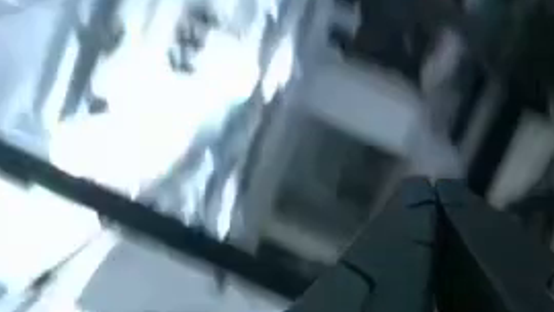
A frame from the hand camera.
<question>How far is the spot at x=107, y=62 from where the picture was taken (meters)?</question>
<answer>About 4.21 metres</answer>
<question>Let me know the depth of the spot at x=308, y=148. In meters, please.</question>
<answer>About 4.73 metres</answer>
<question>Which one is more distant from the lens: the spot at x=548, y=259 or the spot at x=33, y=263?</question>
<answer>The spot at x=33, y=263</answer>
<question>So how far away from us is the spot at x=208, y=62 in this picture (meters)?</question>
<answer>About 4.35 metres</answer>
